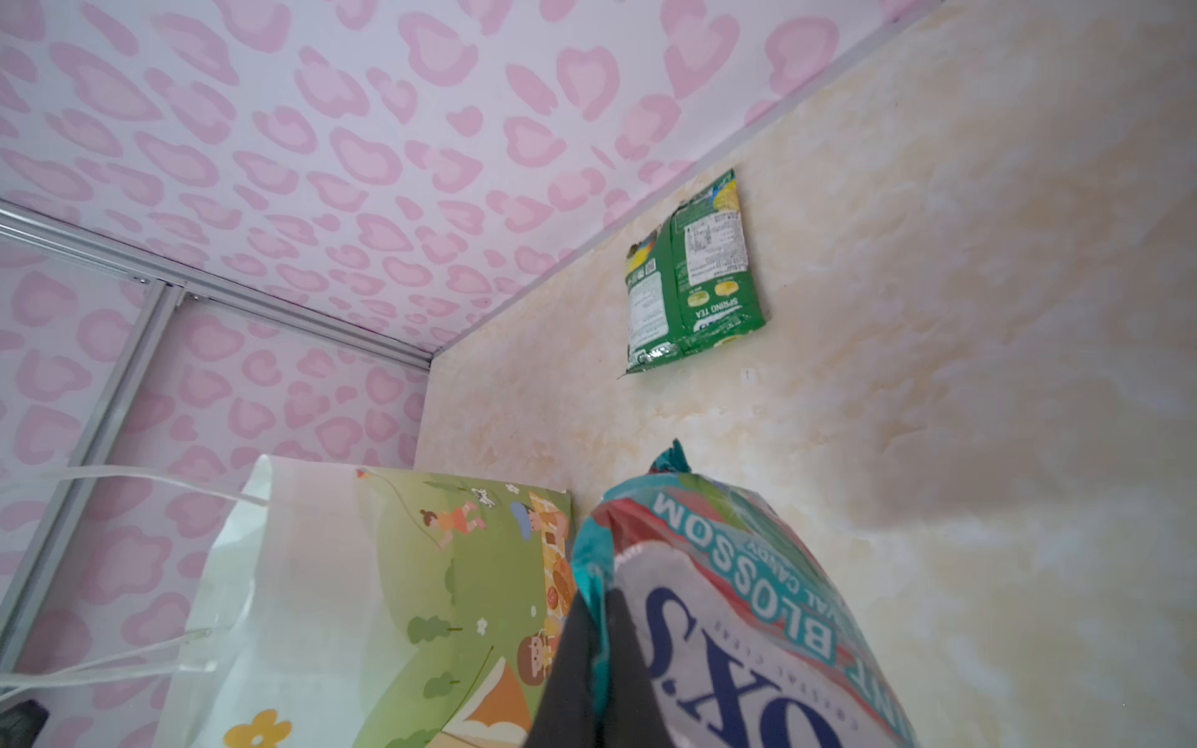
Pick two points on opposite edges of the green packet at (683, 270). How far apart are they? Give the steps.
True size ≈ 11.4 cm
Endpoints: (625, 283), (746, 258)
Size in pixels = √((746 - 625)² + (283 - 258)²) = 124 px
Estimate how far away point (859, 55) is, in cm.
33.5
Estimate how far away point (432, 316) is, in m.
0.752
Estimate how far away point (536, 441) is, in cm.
49.9
